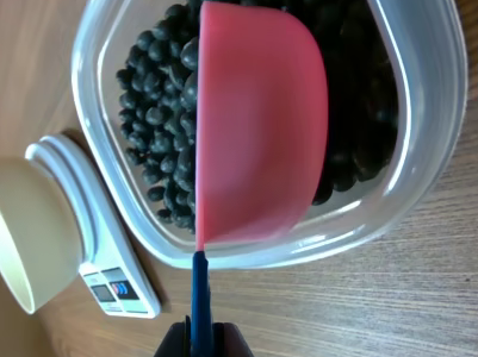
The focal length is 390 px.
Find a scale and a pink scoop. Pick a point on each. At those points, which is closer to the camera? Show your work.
Scale: at (116, 279), depth ≈ 40.3 cm
Pink scoop: at (264, 107), depth ≈ 10.0 cm
Depths: 10.0 < 40.3
Closer to the camera: pink scoop
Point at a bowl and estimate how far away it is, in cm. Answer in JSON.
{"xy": [415, 12], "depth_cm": 7.3}
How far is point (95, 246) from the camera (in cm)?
40.4
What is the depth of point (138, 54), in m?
0.173
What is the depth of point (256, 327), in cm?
28.1
